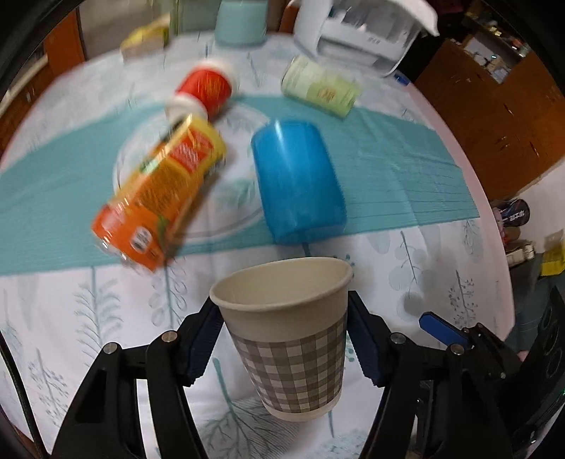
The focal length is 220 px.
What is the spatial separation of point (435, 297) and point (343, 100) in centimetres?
28.2

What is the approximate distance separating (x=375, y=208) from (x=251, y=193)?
141 mm

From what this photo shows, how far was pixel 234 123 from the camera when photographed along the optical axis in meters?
0.234

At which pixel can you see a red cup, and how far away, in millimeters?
(205,88), 179 millimeters

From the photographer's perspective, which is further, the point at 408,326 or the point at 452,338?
the point at 408,326

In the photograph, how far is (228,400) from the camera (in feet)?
0.455

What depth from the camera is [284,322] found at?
7.8cm

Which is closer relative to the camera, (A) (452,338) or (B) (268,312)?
(B) (268,312)

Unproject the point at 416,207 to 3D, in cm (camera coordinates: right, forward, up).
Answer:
(18.6, 25.4, 4.4)

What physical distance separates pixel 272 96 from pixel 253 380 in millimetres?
333

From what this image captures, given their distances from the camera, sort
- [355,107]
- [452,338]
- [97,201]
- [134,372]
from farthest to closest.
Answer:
[355,107]
[97,201]
[452,338]
[134,372]

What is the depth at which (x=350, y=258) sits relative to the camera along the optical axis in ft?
0.673

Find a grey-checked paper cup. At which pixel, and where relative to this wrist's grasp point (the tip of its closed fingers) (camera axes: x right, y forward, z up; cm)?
[293,343], offset (0.5, -5.1, -0.7)

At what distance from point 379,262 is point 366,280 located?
0.088 feet

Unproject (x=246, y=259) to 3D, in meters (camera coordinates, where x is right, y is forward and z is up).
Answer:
(-0.030, 0.184, -0.017)

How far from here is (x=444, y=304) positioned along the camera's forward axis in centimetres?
21.4

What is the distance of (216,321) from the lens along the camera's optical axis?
0.332 feet

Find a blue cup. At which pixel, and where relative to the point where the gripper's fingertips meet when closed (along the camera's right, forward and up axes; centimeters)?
(300, 184), offset (1.5, 2.6, 7.6)

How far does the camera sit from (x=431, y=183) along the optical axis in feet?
0.930

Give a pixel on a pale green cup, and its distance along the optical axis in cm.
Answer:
[321,88], 23.5 cm

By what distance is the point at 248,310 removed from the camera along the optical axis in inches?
3.13

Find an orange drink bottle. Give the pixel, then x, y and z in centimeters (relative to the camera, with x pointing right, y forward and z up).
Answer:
(159, 194), at (-8.3, 13.0, 3.1)
